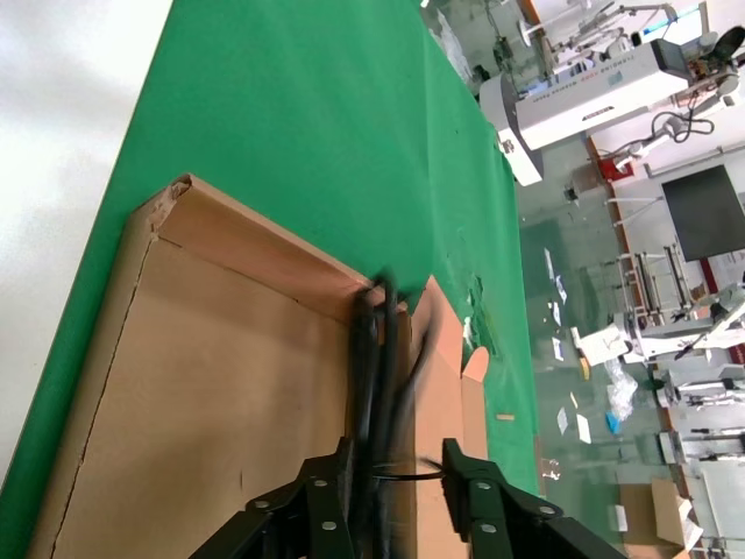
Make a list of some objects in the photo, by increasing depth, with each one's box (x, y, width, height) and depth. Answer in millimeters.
open cardboard box: [29, 176, 459, 383]; 244 mm
white machine: [480, 40, 213, 146]; 2475 mm
white paper sheet: [576, 413, 15, 31]; 3274 mm
white paper sheet: [683, 518, 20, 33]; 3279 mm
brown cardboard box: [620, 480, 69, 79]; 3326 mm
white paper sheet: [676, 496, 17, 26]; 3336 mm
white machine: [572, 297, 173, 69]; 3572 mm
blue plastic object: [605, 411, 17, 23]; 3942 mm
clear plastic bag: [604, 359, 34, 63]; 4346 mm
black monitor: [662, 165, 83, 97]; 5653 mm

